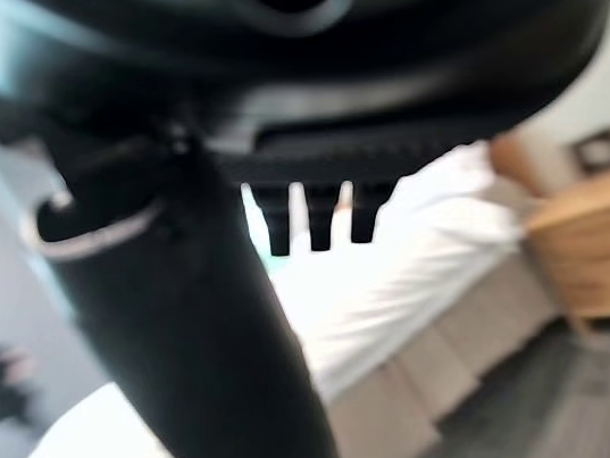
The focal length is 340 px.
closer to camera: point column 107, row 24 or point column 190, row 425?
Point column 107, row 24
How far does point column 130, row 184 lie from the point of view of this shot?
Approximately 6.6 cm
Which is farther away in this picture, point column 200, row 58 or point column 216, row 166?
Point column 216, row 166
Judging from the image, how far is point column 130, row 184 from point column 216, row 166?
Approximately 1.7 cm
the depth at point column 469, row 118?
Approximately 6.1 cm
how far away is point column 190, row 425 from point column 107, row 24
Approximately 8.4 cm
